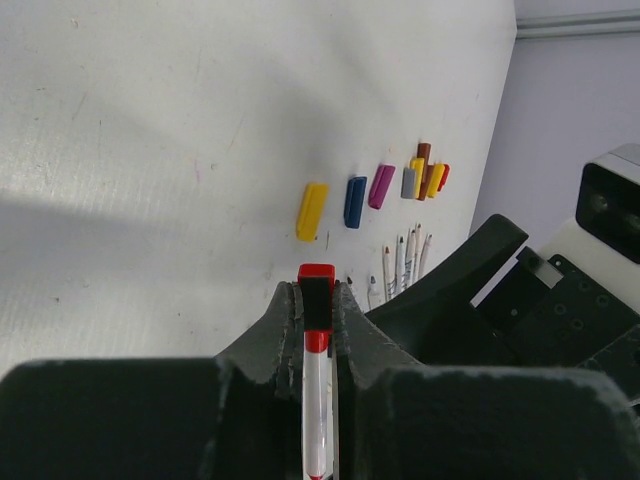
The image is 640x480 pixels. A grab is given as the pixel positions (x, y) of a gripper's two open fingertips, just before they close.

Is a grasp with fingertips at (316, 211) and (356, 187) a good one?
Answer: No

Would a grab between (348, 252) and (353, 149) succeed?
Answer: Yes

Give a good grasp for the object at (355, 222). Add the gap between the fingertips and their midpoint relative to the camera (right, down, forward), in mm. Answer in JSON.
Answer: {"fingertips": [[348, 236], [354, 166]], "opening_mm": 56, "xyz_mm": [25, -33, 313]}

